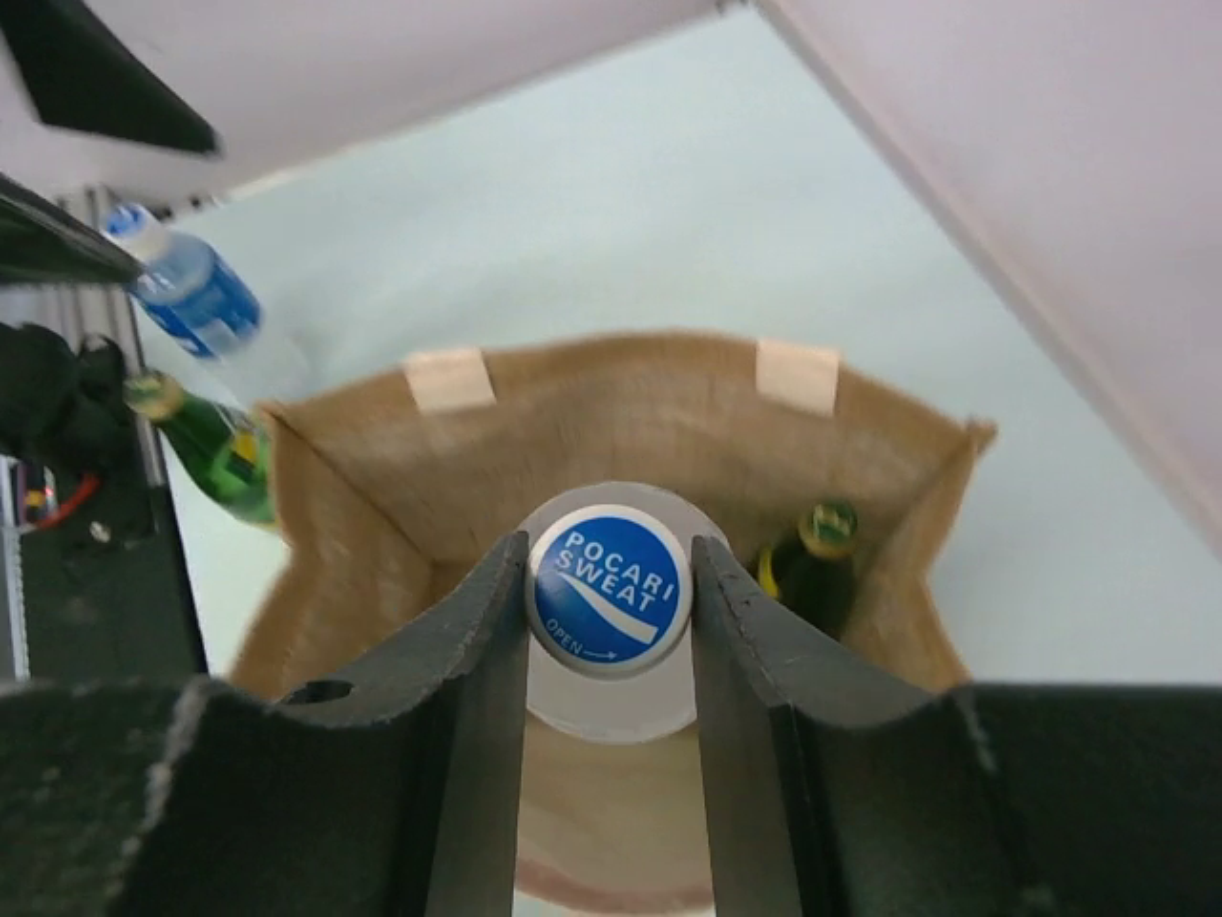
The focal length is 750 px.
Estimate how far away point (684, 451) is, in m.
0.427
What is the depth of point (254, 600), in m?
0.569
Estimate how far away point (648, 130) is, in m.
0.738
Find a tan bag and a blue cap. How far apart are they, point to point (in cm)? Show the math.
Tan bag: at (413, 467), depth ≈ 40.3 cm
Blue cap: at (608, 583), depth ≈ 12.7 cm
Offset across the image ≈ 11.1 cm
Depth offset = 40.3 - 12.7 = 27.6 cm
Distance = √(offset across the image² + depth offset²) = √(11.1² + 27.6²) = 29.7 cm
